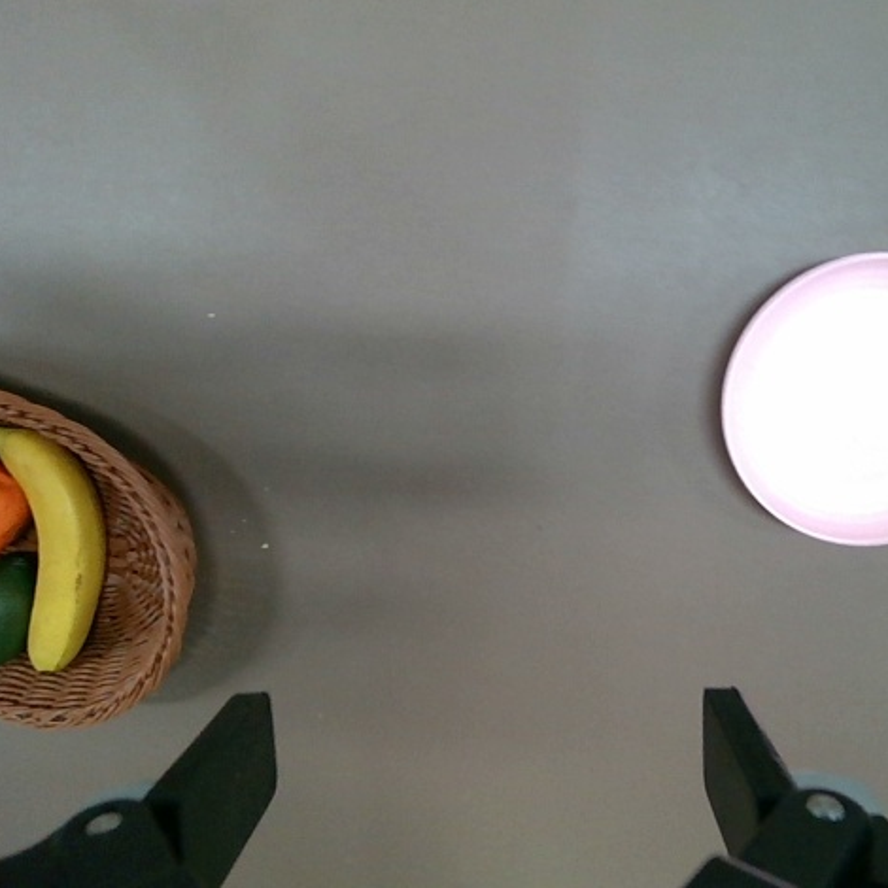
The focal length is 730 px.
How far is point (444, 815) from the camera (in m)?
0.60
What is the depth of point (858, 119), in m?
0.48
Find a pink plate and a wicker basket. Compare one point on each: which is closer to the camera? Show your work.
Pink plate: pixel (875, 392), depth ≈ 50.1 cm
Wicker basket: pixel (131, 647), depth ≈ 57.2 cm
Compare the depths: 50.1 < 57.2
Answer: pink plate
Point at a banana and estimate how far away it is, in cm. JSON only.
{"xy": [65, 501], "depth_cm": 51.7}
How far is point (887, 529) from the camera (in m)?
0.51
